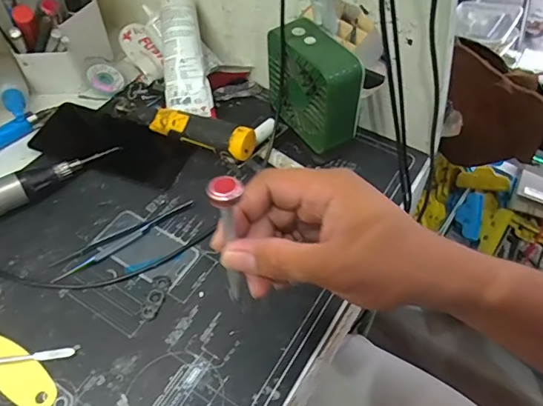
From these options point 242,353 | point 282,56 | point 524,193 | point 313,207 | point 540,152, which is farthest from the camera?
point 524,193

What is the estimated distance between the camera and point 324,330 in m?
0.36

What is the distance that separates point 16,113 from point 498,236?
844mm

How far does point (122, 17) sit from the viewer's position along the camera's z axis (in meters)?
0.59

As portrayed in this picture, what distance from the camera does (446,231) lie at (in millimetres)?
921

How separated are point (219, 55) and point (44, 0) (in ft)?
0.61

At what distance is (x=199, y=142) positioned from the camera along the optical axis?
0.45 metres

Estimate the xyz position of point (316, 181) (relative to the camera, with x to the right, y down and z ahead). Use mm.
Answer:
(26, -12, 264)

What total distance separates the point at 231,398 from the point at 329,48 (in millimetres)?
294

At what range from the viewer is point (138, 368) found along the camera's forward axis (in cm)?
34.6

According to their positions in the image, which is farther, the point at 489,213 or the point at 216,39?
the point at 489,213

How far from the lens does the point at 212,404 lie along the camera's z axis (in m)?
0.33

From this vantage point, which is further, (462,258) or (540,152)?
(540,152)

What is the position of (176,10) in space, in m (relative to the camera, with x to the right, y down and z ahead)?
(-0.098, -0.201, 0.483)

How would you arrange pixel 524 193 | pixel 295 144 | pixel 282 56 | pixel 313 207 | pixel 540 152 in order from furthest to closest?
pixel 524 193 → pixel 540 152 → pixel 295 144 → pixel 282 56 → pixel 313 207

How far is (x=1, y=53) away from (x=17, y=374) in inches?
14.50

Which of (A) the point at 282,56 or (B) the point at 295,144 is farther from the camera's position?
(B) the point at 295,144

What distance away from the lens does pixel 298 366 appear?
34.9 centimetres

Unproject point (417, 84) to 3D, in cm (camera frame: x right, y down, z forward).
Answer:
(13.4, -10.9, 42.8)

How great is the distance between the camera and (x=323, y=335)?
36.2 cm

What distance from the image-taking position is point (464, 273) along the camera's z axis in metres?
0.28

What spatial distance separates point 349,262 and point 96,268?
244 mm

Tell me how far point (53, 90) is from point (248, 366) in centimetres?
38.9
